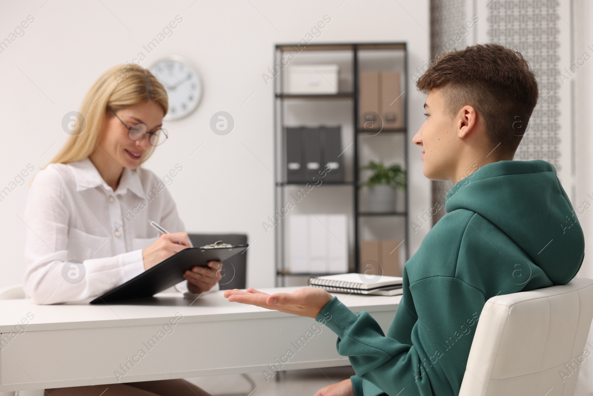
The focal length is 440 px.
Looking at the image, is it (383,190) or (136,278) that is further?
(383,190)

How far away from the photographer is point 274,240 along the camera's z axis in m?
3.25

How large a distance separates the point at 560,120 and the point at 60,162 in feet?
10.3

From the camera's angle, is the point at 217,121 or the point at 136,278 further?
the point at 217,121

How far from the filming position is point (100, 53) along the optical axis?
129 inches

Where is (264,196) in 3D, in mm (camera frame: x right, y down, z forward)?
(-233, -11, 3266)

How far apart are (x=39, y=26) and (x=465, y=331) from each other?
3.66m

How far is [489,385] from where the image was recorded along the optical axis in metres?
0.60

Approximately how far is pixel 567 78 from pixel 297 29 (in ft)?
6.34

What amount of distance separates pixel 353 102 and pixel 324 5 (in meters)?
0.77

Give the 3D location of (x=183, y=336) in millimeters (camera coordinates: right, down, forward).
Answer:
(-235, 287, 922)

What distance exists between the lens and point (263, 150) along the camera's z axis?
10.7ft

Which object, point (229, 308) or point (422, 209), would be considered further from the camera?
point (422, 209)

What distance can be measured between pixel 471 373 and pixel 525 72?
0.56m

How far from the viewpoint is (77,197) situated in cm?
142

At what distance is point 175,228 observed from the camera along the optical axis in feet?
5.65

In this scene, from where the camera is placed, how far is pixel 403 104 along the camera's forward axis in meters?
3.13

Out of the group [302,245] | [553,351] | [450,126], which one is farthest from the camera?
[302,245]

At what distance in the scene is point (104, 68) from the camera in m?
3.28

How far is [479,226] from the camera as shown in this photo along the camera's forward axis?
68cm

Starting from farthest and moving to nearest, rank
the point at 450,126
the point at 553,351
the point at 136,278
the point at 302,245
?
the point at 302,245 > the point at 136,278 > the point at 450,126 > the point at 553,351

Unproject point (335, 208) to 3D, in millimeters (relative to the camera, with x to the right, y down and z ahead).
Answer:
(287, 76, 3262)

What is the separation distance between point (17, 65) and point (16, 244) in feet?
4.30
